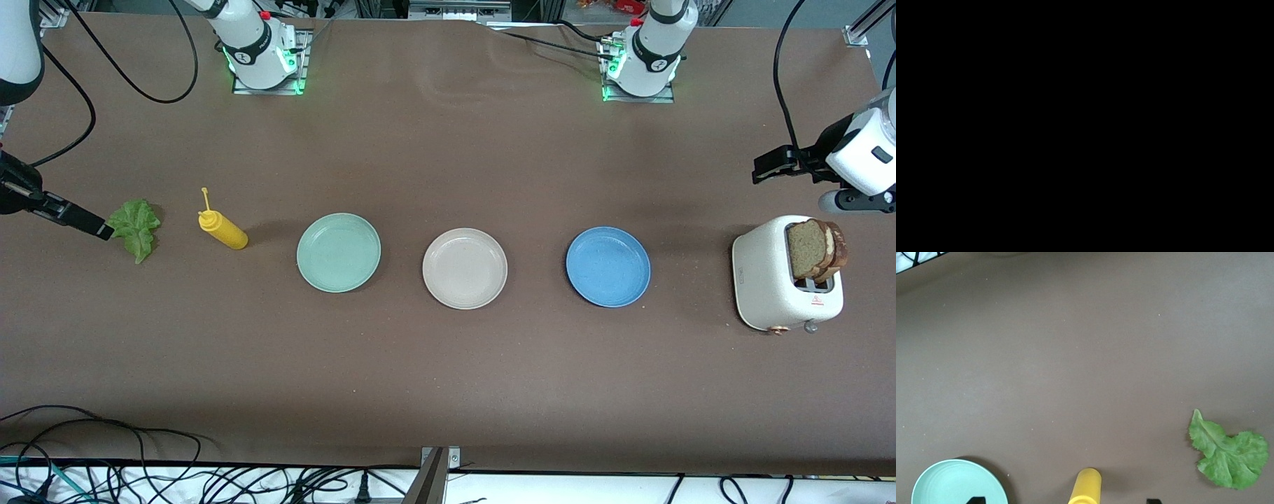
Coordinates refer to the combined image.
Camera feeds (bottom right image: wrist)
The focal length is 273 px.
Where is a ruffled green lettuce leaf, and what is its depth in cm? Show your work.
Position in the image: (1229, 454)
Opposite edges: (1191, 440), (1261, 469)
Size in pixels = sqrt((1261 - 1191)^2 + (469 - 440)^2) = 76 px
Real size ≈ 13.9 cm
Distance from the camera = focal length * real size / size in pixels = 273 * 13.9 / 76 = 49.9 cm
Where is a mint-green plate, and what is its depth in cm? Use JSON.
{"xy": [951, 500], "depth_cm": 55.0}
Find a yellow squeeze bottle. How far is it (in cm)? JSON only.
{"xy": [1085, 497], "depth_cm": 39.3}
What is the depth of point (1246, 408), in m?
0.493
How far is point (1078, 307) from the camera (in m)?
0.498
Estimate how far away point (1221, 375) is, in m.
0.490
